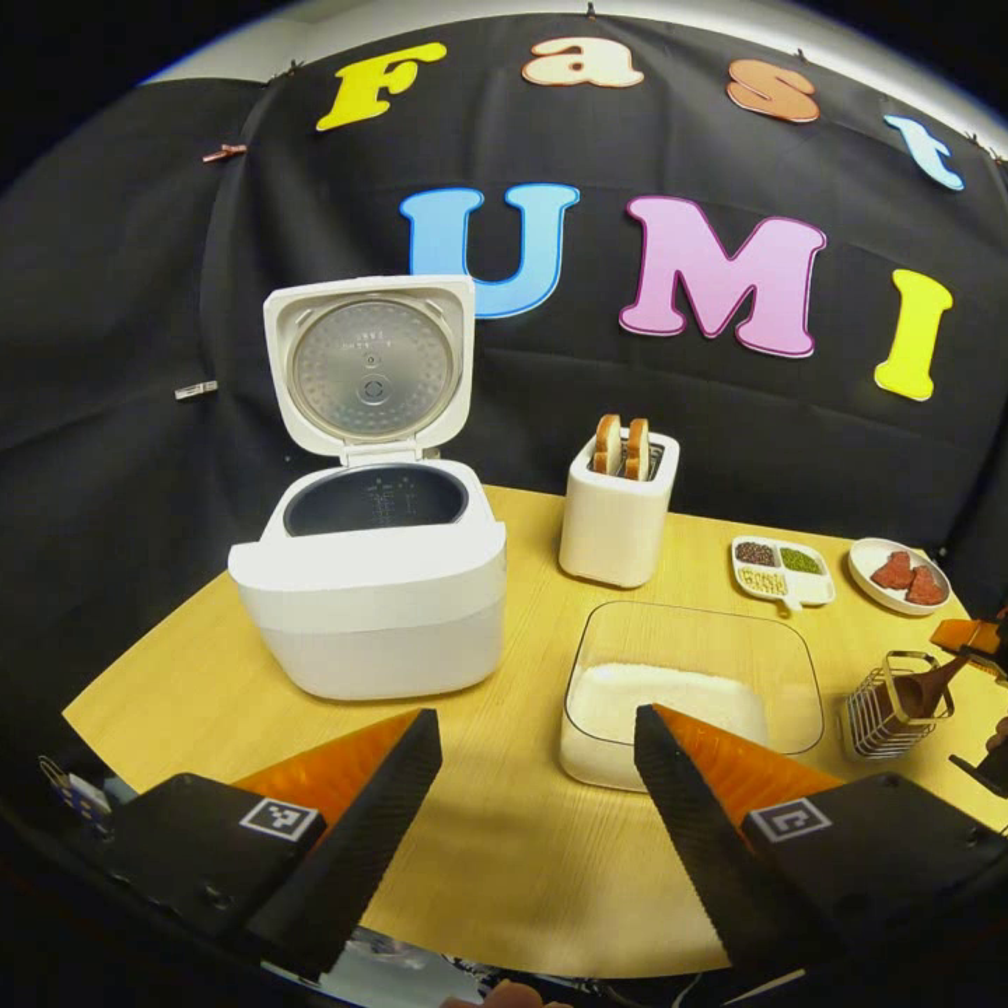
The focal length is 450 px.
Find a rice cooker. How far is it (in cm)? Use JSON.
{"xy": [368, 581], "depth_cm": 28.9}
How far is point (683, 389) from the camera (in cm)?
71.0
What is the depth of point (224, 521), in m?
0.882
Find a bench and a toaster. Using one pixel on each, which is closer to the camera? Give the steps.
Bench: pixel (503, 825), depth: about 27.5 cm
Toaster: pixel (616, 522), depth: about 51.6 cm
Comparison: 27.5 < 51.6
Closer to the camera: bench
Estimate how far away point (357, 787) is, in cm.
8.8
